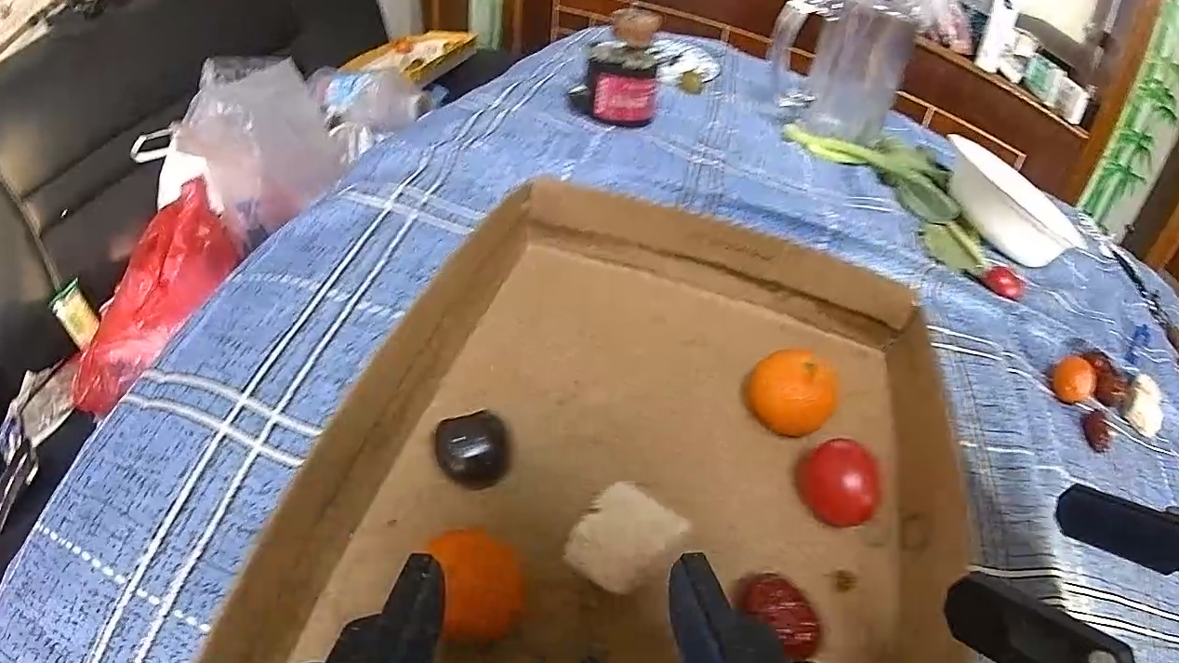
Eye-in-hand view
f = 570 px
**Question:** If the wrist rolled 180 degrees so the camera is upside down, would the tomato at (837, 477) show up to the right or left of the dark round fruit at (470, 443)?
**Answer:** left

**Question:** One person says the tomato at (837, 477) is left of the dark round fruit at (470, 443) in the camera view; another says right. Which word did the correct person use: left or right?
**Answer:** right

